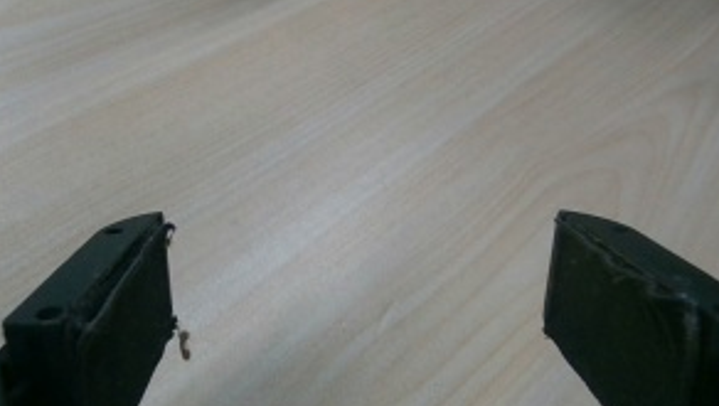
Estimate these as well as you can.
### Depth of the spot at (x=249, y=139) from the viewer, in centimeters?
16.5cm.

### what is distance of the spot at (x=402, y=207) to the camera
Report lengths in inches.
About 6.4in.

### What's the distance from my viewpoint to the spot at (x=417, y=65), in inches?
It's 8.1in away.

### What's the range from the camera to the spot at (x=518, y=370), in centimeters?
14.0cm from the camera.

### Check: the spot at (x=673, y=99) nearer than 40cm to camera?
Yes.

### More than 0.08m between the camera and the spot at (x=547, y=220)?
Yes.

